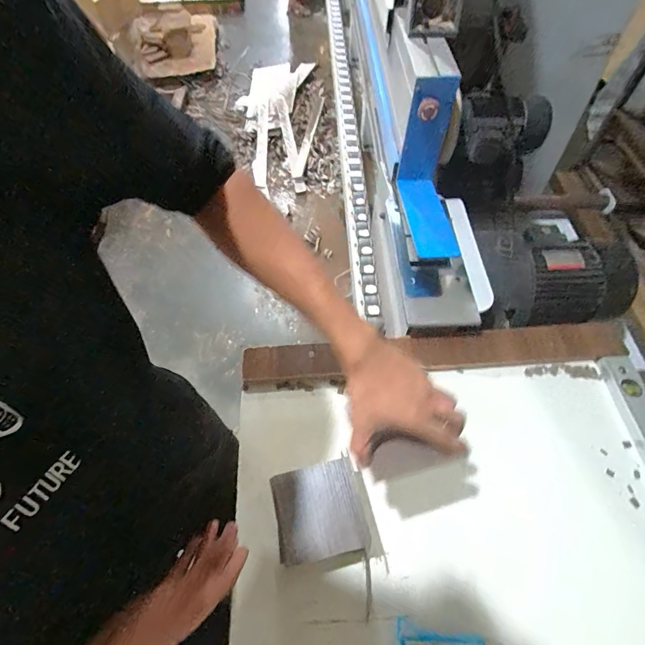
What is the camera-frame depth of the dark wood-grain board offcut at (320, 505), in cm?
51.4
